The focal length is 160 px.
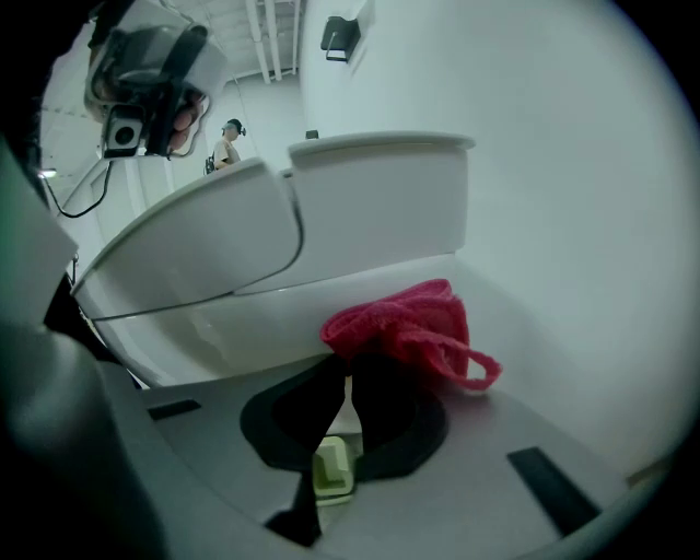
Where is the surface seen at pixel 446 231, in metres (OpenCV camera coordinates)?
(0.059, -0.028, 0.092)

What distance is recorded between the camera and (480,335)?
0.235m

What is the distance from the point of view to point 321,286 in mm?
90

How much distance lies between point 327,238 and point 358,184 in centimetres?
2.9

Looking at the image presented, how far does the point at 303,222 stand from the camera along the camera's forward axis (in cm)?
7.3

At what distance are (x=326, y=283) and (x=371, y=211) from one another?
4.4 centimetres

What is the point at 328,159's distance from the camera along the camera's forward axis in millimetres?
61

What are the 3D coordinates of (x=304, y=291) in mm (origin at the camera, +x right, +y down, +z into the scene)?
(-26, 8, 89)

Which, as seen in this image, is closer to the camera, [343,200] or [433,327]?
[343,200]

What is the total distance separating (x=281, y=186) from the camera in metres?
0.063

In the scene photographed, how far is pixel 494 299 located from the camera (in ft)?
0.677

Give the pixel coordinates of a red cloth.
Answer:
(413,326)

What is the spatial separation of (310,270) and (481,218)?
10.06 inches

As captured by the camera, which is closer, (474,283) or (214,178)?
(214,178)

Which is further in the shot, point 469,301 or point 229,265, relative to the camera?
point 469,301

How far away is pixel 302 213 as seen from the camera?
71 mm

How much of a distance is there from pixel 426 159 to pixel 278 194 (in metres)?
0.073

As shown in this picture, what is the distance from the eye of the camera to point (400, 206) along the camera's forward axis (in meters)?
0.078
